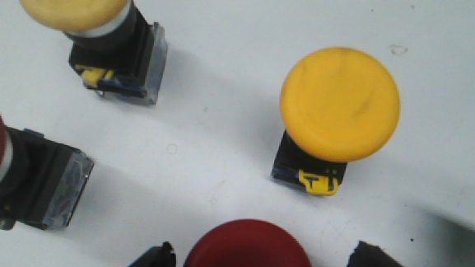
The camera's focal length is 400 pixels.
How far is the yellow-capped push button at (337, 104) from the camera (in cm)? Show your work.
Physical size ≈ 3.7 cm
Opposite edges: (281, 104), (398, 104)
Size in pixels = 398 - 281 = 117 px
Depth = focal length · physical size / size in pixels = 400 · 3.7 / 117 = 12.6 cm
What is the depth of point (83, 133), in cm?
19.8
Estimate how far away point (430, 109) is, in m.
0.208
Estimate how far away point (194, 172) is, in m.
0.196
